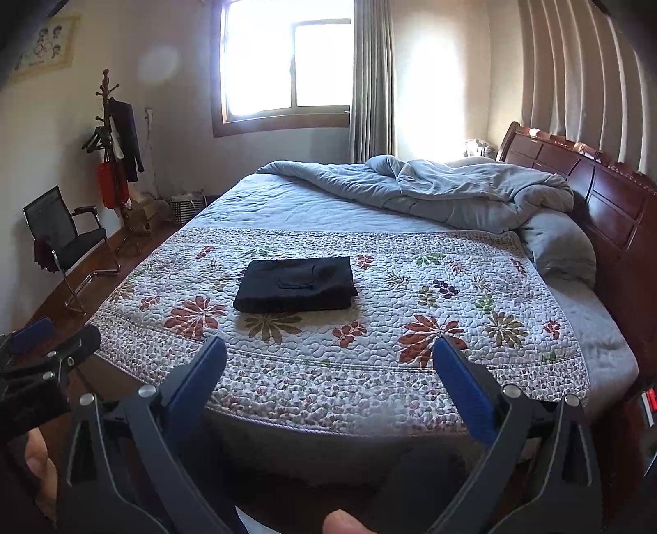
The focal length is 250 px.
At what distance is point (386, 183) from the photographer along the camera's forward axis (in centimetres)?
133.4

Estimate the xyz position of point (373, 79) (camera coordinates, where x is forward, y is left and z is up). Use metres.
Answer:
(1.617, -0.350, 1.550)

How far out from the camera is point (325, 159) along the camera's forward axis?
2.21 m

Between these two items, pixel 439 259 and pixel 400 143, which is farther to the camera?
pixel 400 143

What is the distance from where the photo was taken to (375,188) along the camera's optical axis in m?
1.28

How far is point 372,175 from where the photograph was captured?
1.48m

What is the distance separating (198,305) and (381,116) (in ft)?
6.44

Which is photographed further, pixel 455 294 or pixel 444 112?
pixel 444 112

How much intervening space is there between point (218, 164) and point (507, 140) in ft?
8.79

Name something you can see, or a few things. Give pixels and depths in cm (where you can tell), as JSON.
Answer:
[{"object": "wooden headboard", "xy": [596, 185]}, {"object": "rumpled grey duvet", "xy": [431, 189], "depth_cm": 110.2}, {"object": "black chair", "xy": [66, 238]}, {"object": "coat stand", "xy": [106, 102]}, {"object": "floral quilt", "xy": [370, 370], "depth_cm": 50.3}]

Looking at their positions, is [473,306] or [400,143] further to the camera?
[400,143]

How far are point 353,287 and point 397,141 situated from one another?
1.84 m

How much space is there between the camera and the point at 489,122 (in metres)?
1.75

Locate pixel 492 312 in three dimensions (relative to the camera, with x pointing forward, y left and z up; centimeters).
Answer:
(60.0, -45.9, -12.2)

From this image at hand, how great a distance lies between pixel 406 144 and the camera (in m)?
1.97

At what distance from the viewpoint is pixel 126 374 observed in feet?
1.43

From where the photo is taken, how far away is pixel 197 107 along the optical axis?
1921 mm

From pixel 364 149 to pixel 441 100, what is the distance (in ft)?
2.95
